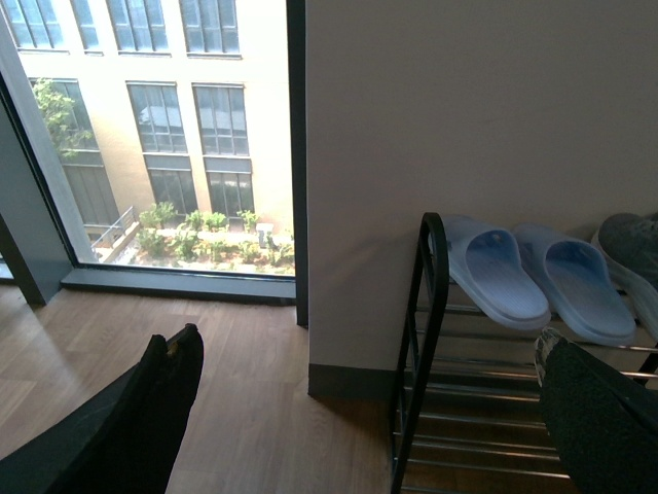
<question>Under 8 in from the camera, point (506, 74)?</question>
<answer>no</answer>
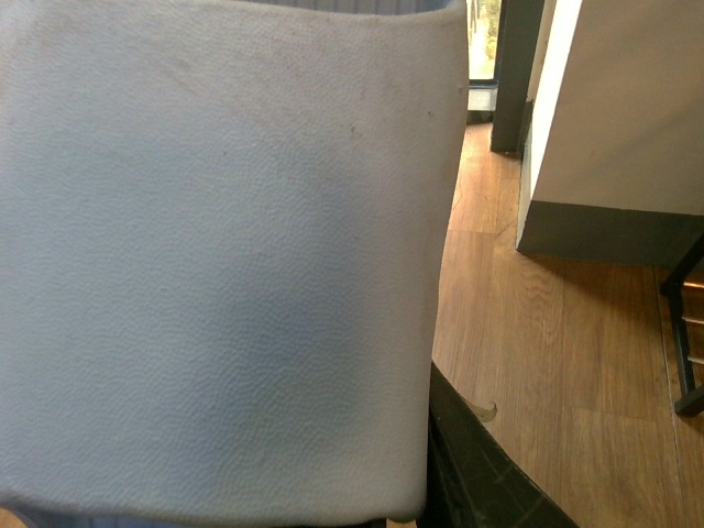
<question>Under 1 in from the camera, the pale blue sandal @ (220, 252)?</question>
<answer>no</answer>
